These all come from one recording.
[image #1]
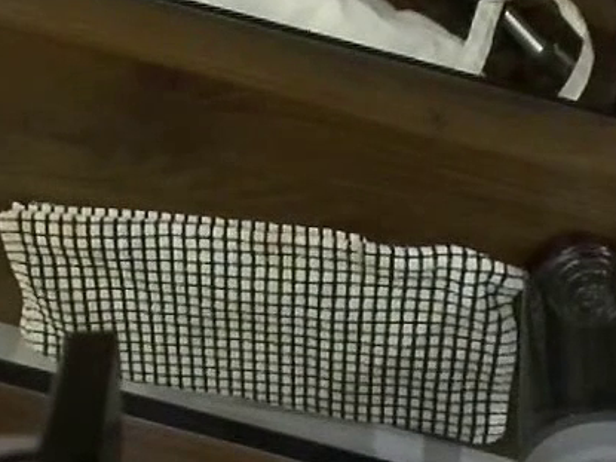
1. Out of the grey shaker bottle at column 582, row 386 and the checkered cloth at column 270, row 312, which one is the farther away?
the checkered cloth
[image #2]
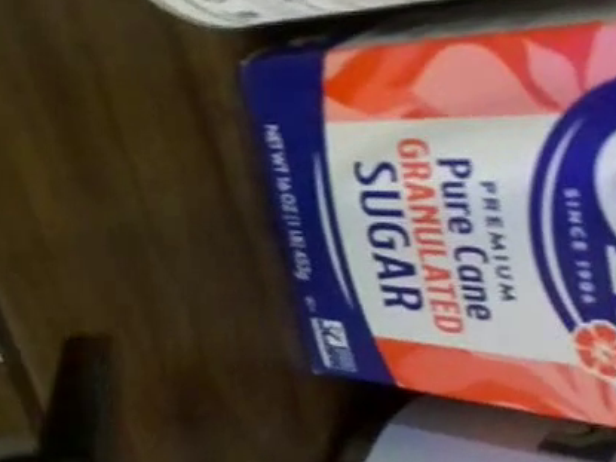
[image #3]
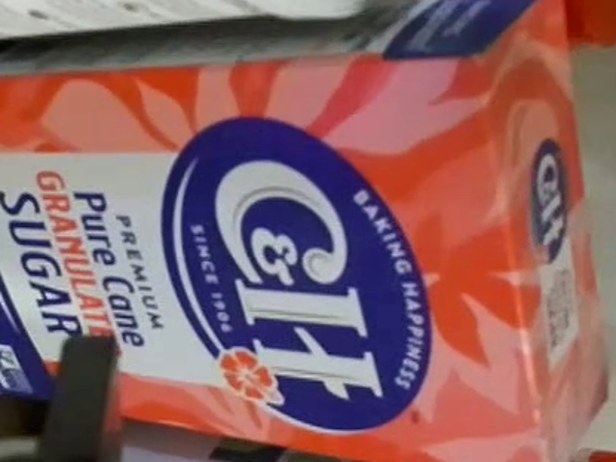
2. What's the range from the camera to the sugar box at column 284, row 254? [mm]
227 millimetres
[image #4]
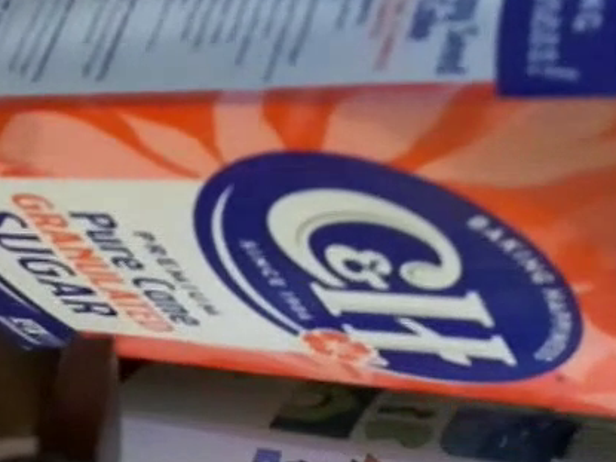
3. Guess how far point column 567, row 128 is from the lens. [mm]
135 millimetres
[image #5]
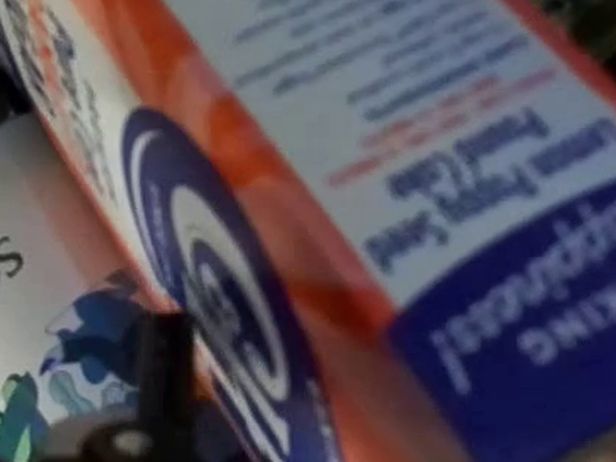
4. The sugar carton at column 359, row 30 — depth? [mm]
127 millimetres
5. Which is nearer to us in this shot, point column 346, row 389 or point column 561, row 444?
point column 561, row 444
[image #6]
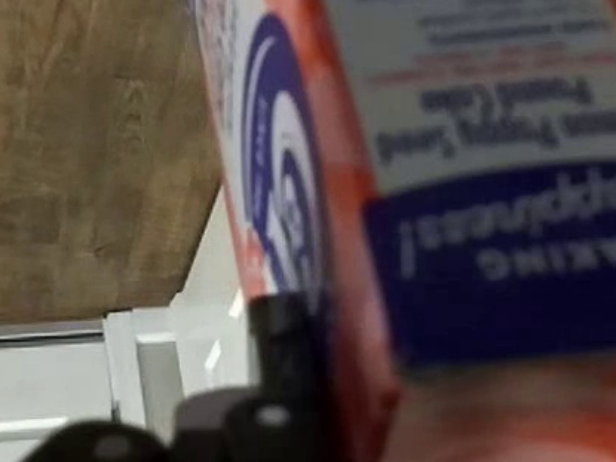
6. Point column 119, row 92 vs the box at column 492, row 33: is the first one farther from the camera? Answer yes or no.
yes
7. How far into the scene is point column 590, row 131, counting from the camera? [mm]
118 millimetres
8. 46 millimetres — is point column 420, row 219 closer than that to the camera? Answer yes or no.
no
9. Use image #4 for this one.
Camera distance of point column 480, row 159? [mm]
145 millimetres
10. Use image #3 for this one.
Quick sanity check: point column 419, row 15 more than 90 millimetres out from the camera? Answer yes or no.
yes
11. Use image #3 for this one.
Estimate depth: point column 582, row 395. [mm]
236 millimetres
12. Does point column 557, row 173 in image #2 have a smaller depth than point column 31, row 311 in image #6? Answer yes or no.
yes
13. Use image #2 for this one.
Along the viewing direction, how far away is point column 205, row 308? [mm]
297 millimetres
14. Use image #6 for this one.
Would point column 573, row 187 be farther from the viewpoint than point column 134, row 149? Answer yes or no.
no
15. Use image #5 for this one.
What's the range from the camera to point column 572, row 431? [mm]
101 millimetres
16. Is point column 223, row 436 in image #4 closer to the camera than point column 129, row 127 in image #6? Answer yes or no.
yes
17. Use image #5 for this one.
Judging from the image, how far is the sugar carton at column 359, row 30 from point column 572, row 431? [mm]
52 millimetres
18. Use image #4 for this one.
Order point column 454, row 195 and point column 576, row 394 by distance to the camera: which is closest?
point column 454, row 195
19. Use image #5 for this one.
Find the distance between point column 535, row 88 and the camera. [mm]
120 millimetres
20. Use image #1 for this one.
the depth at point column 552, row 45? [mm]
1030 millimetres
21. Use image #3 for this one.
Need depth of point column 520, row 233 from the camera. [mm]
201 millimetres
